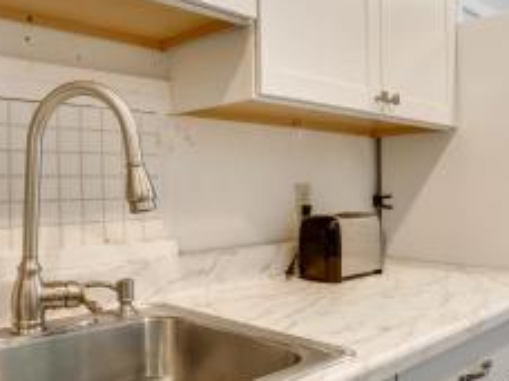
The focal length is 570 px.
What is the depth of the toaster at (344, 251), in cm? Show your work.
Edges: (297, 247), (382, 247)
Actual span ≈ 24.9 cm
Apparent span = 382 - 297 = 85 px
Depth = focal length × actual span / apparent span = 570 × 24.9 / 85 = 167.0 cm
